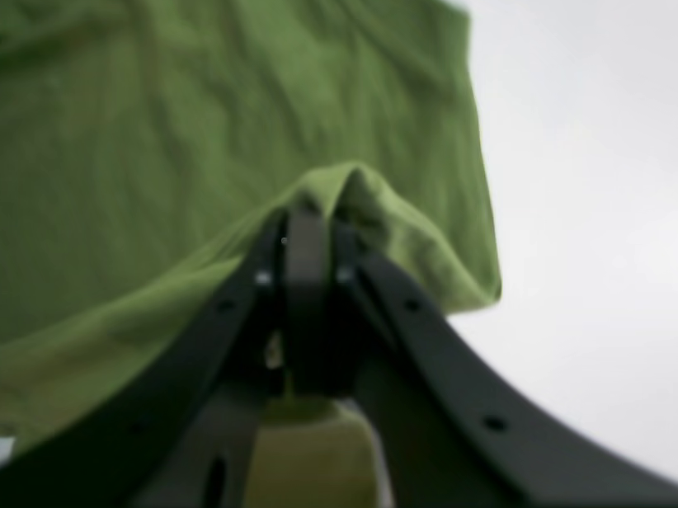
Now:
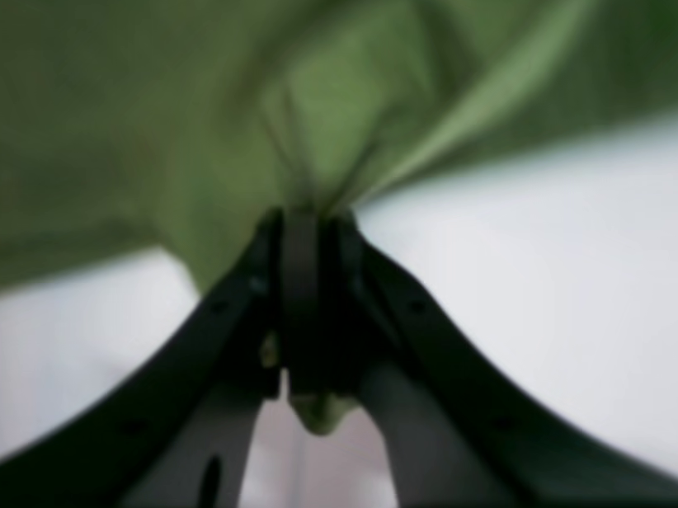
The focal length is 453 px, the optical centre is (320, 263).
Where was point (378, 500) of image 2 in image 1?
out of view
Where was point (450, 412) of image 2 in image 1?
on the gripper
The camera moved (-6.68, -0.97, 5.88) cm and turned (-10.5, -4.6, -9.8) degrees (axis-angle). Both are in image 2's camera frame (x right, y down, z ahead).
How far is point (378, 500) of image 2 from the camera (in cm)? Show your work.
In image 1: out of view, so can't triangulate
Depth ≈ 16.1 cm
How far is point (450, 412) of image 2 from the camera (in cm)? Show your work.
In image 1: it moves with the camera, so can't triangulate
Depth ≈ 6.0 cm
